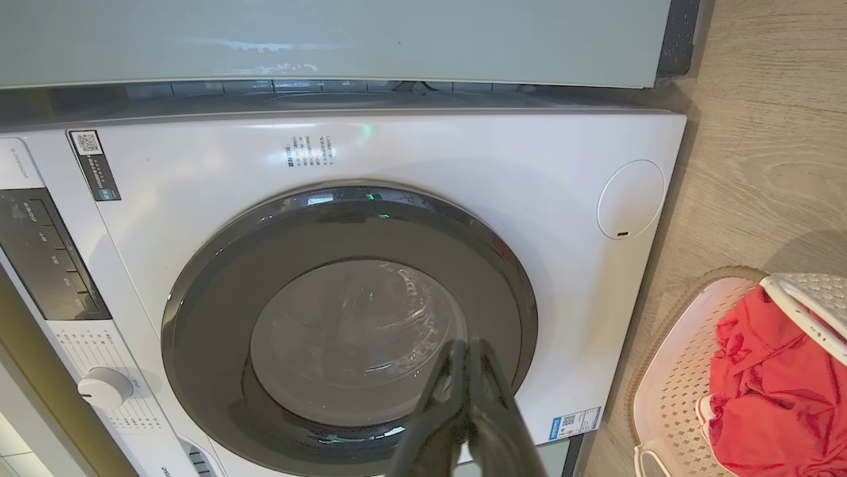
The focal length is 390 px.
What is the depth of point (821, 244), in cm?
40.4
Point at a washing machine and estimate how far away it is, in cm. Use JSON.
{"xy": [254, 246], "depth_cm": 40.9}
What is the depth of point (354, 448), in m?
0.622
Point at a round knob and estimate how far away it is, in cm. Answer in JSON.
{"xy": [105, 388], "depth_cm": 46.2}
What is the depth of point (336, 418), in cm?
61.0
